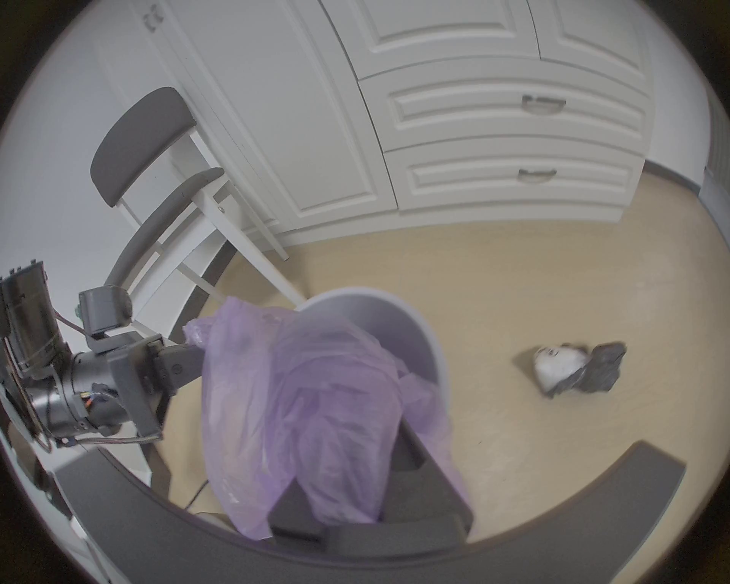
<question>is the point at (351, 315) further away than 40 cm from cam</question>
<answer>No.</answer>
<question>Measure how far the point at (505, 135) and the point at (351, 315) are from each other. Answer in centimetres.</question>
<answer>51.8</answer>
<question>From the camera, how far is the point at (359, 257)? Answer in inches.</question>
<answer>25.2</answer>
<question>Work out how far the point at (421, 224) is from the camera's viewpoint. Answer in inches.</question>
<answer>24.3</answer>
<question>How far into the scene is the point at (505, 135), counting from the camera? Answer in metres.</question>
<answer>0.316</answer>
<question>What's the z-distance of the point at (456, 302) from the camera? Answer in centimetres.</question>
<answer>43.9</answer>
